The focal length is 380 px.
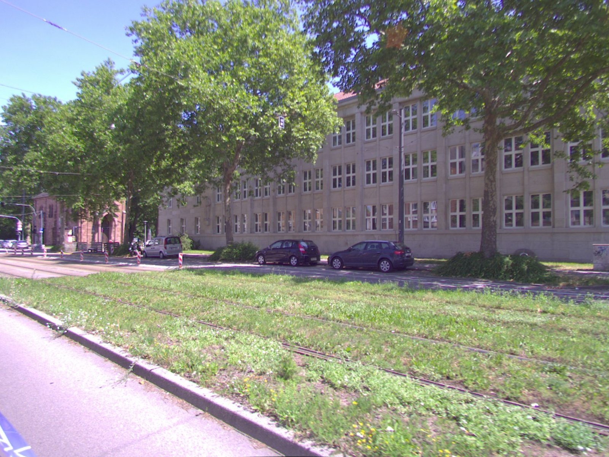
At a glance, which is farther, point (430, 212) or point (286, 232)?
point (286, 232)

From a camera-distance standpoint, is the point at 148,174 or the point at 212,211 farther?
the point at 212,211

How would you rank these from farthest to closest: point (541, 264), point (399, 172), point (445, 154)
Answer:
point (399, 172), point (445, 154), point (541, 264)

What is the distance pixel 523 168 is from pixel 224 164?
18.9 meters

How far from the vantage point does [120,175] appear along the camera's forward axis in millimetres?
36545

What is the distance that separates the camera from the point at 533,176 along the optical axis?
74.4ft

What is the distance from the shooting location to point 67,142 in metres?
29.9

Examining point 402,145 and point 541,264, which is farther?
point 402,145

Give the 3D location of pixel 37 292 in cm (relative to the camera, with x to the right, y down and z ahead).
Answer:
(-573, 133, 797)

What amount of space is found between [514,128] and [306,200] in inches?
813

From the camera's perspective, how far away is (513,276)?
1374 cm

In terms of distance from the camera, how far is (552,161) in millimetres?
21946

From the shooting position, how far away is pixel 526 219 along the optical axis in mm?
22811

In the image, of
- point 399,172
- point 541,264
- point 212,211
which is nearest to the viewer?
point 541,264

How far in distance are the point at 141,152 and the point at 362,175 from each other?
53.4 ft

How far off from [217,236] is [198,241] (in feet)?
7.03

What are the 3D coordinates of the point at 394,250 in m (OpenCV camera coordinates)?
(3.94, 0.94, 16.83)

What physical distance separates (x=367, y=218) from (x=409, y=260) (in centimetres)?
1395

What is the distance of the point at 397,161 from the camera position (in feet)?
91.8

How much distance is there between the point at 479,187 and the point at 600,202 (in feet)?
20.2

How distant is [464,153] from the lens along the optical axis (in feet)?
95.2

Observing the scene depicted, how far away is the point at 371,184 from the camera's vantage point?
2972cm

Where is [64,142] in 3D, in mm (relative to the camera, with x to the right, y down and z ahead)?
(-19097, -6668, 29626)
